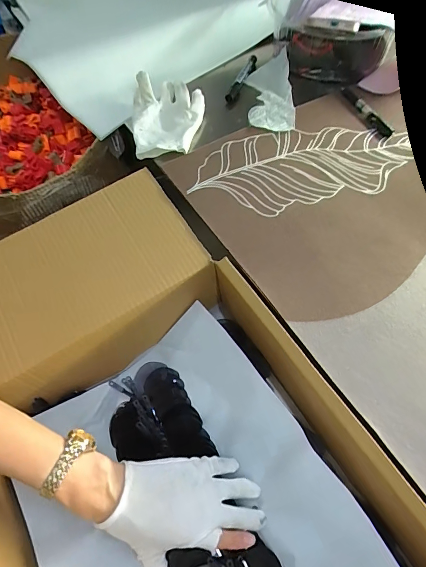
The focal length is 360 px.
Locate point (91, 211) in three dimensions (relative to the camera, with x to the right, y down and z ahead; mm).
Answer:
(-154, -91, 453)

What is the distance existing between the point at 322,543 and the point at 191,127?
0.552 m

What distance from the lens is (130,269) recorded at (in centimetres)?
41.9

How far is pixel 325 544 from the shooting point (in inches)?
13.86

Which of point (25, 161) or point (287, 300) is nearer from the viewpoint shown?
point (287, 300)

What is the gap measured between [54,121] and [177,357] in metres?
0.495

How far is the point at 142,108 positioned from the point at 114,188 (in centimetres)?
19.9

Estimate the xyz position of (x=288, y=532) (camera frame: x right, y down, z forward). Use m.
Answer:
(0.079, 0.258, 0.372)

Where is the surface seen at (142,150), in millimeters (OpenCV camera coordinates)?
(-103, -196, 527)

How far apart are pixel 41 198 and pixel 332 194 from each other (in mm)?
430

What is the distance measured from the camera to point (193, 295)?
1.472 feet

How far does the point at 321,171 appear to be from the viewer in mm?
513

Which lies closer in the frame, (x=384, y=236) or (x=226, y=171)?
(x=384, y=236)

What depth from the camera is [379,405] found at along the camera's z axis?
335mm

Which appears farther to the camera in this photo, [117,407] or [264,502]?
[117,407]

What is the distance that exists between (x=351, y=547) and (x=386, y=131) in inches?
21.38

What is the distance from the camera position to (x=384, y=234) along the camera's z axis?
0.442 m

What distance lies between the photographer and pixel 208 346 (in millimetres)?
459

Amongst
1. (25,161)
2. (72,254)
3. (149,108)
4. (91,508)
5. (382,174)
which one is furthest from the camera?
(25,161)

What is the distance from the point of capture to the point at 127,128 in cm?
57.2

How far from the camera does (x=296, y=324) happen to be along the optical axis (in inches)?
15.09

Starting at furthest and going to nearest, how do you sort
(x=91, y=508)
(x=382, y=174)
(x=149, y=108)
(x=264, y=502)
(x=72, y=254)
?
(x=149, y=108), (x=382, y=174), (x=72, y=254), (x=264, y=502), (x=91, y=508)

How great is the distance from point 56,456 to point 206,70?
2.324 feet
